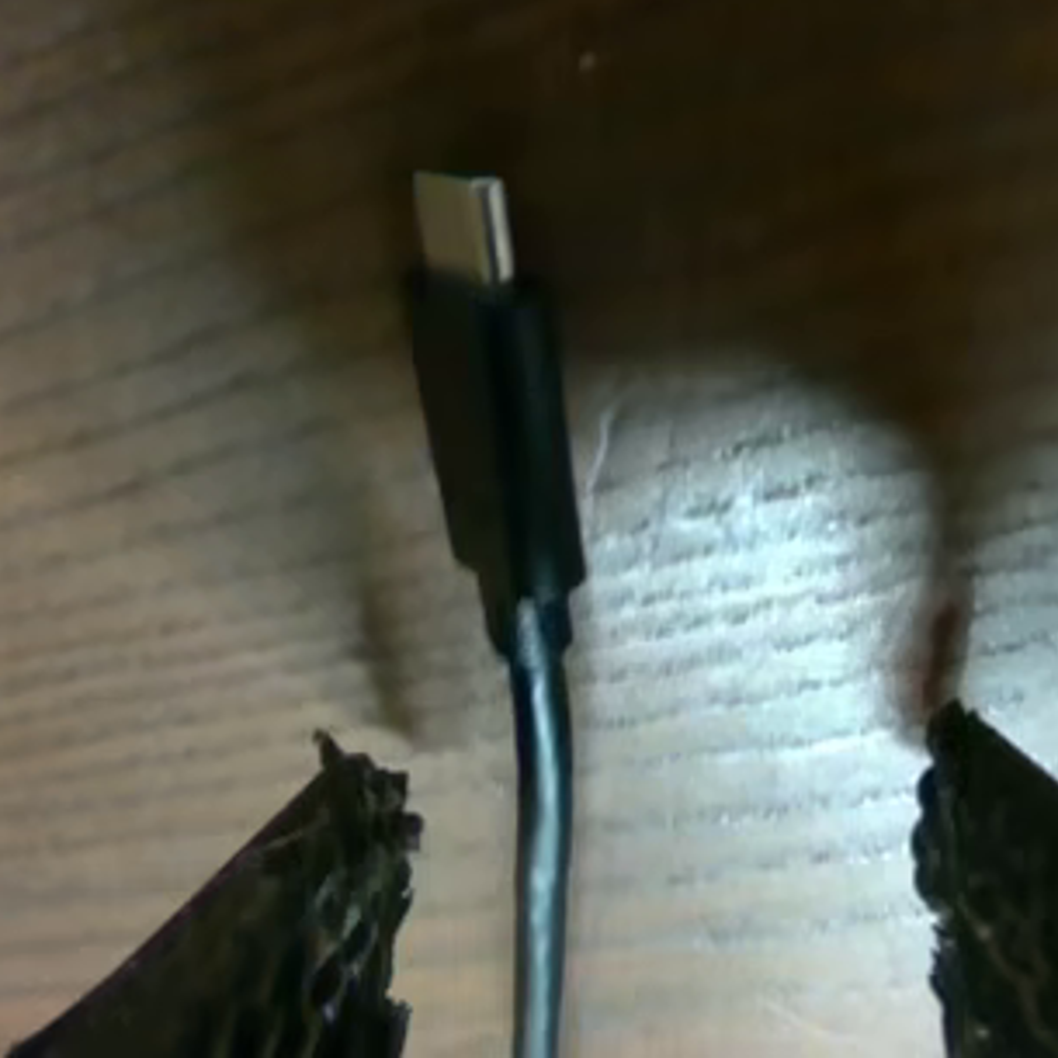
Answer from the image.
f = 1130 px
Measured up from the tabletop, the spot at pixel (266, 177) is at 0.0 cm.
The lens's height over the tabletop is 7.3 cm.
